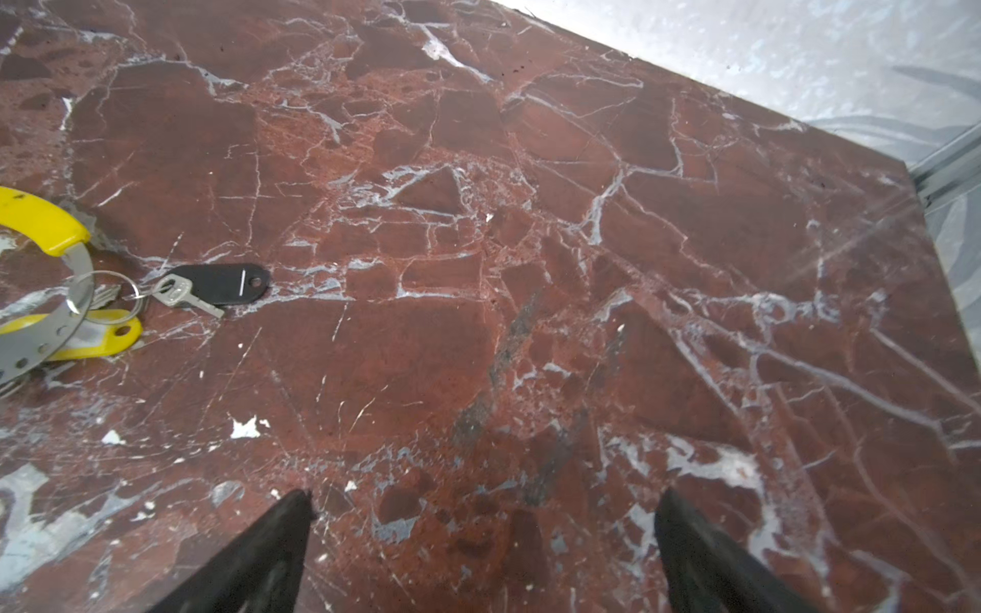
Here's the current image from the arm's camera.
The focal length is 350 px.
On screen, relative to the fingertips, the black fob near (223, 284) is higher.
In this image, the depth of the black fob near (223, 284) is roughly 176 millimeters.
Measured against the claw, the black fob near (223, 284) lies left.
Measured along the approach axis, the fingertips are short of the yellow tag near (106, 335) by 75 millimeters.
